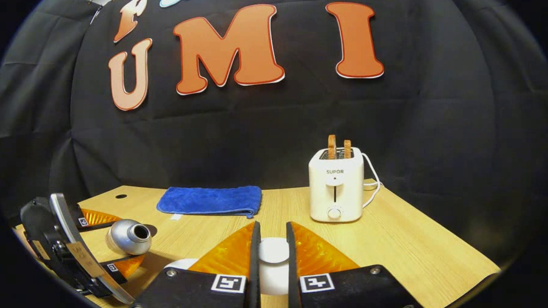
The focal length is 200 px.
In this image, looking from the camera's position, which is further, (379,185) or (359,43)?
(379,185)

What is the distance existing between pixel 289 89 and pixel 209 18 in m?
0.421

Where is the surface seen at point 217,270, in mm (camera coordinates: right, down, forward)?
(-28, 70, 81)

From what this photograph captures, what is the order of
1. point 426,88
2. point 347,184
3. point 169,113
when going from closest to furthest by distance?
point 347,184
point 426,88
point 169,113

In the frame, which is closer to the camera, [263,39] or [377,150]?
[263,39]

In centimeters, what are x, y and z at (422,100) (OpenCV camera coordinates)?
(49.2, -18.6, 47.4)

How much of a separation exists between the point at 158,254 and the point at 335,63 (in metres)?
0.733

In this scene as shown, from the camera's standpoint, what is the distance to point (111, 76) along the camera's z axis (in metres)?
0.576

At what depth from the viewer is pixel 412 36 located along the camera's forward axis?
403 millimetres

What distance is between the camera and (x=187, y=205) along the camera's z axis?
55.1cm

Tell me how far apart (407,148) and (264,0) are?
2.459 ft

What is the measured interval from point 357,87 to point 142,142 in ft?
2.658

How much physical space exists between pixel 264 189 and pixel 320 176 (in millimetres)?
310

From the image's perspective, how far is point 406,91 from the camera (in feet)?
1.580

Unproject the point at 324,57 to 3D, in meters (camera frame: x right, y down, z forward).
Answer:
(0.153, -0.321, 0.497)

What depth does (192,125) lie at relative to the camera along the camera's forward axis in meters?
0.612

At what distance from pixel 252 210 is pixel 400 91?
60.5 centimetres

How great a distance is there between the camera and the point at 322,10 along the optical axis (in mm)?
439

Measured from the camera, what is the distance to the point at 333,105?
547mm

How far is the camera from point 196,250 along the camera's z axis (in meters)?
0.353

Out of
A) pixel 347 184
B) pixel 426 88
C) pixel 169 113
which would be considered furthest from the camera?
pixel 169 113

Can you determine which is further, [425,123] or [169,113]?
[169,113]

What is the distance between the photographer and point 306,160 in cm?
61.9
